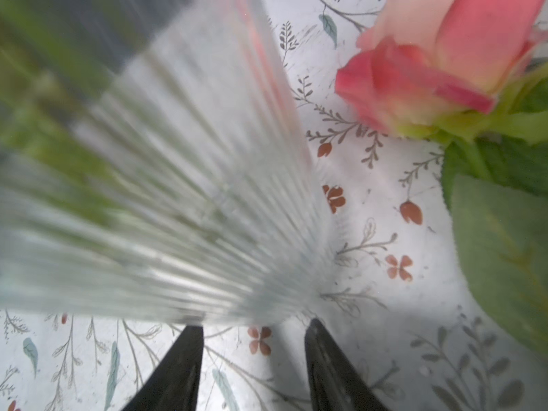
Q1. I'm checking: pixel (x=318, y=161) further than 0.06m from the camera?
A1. Yes.

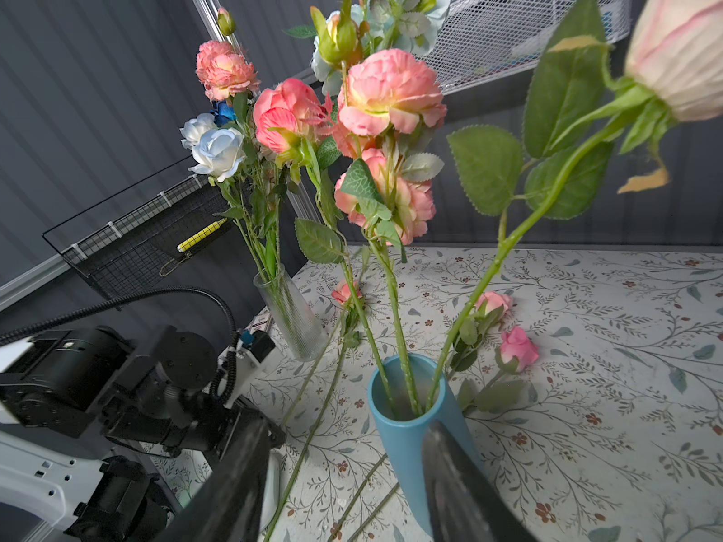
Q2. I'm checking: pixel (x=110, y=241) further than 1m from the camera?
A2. No.

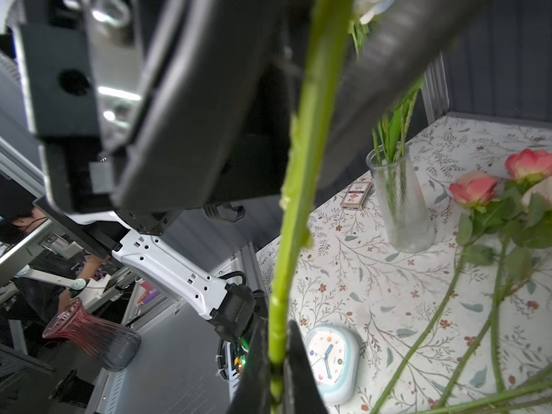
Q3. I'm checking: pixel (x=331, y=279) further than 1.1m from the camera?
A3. No.

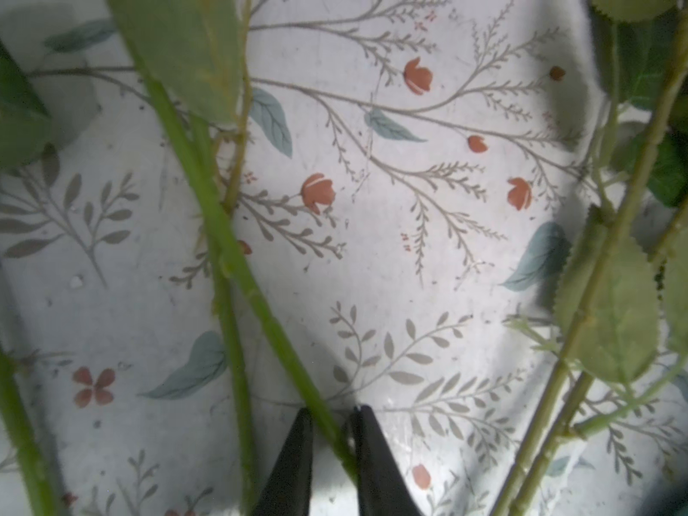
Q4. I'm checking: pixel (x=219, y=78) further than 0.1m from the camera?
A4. No.

